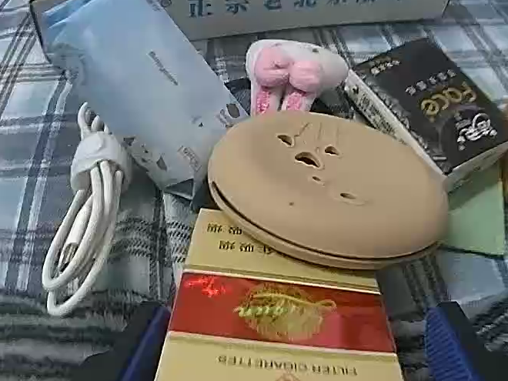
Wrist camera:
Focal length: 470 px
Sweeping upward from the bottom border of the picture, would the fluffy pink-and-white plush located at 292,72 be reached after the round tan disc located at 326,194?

yes

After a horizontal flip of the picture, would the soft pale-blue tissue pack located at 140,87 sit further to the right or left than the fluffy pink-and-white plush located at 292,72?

right

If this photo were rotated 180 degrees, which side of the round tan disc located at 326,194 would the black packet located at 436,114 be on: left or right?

left

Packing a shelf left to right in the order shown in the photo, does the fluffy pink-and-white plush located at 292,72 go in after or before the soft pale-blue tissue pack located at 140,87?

after

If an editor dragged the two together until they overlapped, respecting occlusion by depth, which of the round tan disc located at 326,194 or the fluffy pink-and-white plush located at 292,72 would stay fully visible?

the round tan disc

